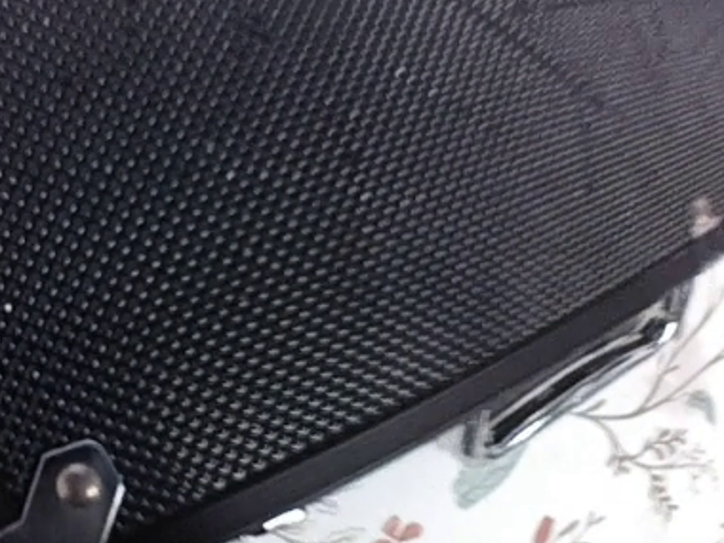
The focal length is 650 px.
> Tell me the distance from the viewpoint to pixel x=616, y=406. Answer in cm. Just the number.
20.4
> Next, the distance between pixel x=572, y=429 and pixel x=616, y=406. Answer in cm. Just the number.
2.2
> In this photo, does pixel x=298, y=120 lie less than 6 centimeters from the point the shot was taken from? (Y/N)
N
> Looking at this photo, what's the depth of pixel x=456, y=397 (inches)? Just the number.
3.9
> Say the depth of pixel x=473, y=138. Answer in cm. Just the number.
10.4
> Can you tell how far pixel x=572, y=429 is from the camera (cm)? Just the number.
19.4
